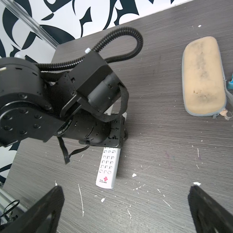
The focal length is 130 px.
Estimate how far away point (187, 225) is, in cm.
24.7
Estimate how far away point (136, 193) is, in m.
0.306
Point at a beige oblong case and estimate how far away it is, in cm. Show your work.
Pixel: (203, 76)
Edges: (190, 42), (214, 118)
Size in pixels = sqrt((214 - 190)^2 + (118 - 42)^2) = 80 px
True size: about 18.0 cm
Depth = focal length * true size / size in pixels = 130 * 18.0 / 80 = 29.2 cm
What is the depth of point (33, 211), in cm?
6.7
